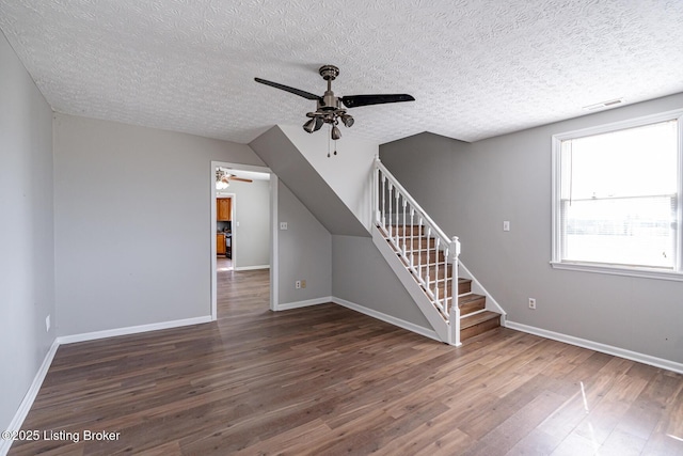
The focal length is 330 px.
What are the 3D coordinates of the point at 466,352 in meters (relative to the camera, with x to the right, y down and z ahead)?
(1.22, 1.22, 3.17)

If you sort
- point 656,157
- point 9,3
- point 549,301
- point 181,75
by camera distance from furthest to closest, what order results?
point 549,301
point 656,157
point 181,75
point 9,3

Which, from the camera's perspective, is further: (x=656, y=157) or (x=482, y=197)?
(x=482, y=197)

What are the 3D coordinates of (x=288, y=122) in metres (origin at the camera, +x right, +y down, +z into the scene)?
(-0.57, -1.14, 3.52)

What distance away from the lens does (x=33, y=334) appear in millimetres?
2498

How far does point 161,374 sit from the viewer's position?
273cm

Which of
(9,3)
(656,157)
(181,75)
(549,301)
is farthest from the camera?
(549,301)

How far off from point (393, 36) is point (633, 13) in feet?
4.06

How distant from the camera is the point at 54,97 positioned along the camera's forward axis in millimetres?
2887

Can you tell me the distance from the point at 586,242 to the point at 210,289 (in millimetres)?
4344

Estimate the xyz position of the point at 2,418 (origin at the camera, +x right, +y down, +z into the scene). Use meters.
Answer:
(-1.90, 1.06, 1.82)

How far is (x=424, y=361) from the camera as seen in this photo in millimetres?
2977

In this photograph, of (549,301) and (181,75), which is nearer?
(181,75)

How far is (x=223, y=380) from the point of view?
2.62 metres

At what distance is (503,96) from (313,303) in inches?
147

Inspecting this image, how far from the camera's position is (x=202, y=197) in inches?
162

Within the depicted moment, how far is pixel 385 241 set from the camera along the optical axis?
13.5 feet

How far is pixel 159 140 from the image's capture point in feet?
12.5

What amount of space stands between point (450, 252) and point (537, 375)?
4.35 ft

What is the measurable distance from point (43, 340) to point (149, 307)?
1.05 metres

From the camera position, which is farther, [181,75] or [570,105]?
[570,105]

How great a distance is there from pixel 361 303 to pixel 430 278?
42.9 inches

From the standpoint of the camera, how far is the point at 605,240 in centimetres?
323
